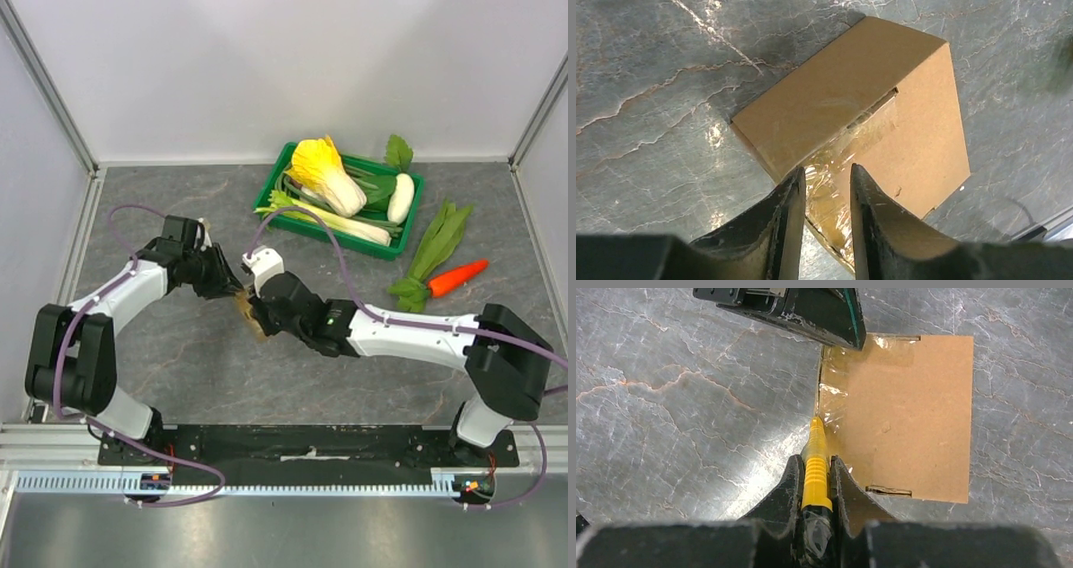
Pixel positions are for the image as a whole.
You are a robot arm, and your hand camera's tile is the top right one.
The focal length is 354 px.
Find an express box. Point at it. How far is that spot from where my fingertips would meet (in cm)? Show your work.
Where the fingertips would meet: pixel (824, 174), depth: about 14.9 cm
Express box: pixel (851, 87), depth: about 16.5 cm
Forward = object depth - fingertip depth = 16.5 - 14.9 = 1.6 cm
Right of the fingertips: about 1.3 cm
Down from the fingertips: about -3.9 cm
Distance = sqrt(forward^2 + right^2 + down^2) = sqrt(1.6^2 + 1.3^2 + (-3.9)^2) = 4.4 cm
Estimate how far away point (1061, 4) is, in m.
0.328
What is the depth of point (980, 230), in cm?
46.0
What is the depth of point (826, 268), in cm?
29.7
